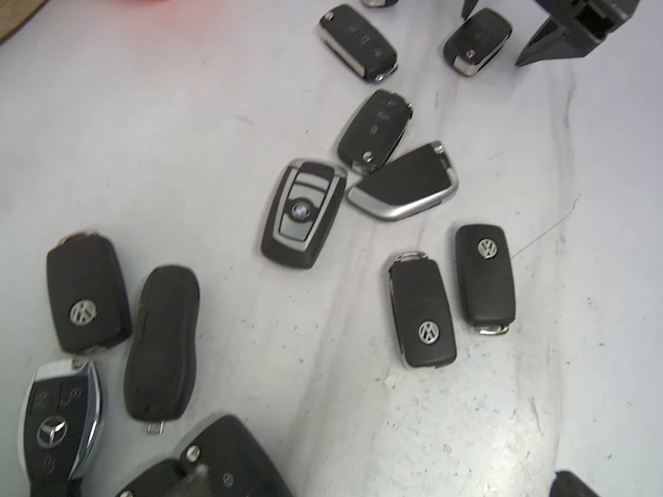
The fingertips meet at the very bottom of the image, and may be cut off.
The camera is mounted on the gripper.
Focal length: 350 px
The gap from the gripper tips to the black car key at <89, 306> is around 181 mm.
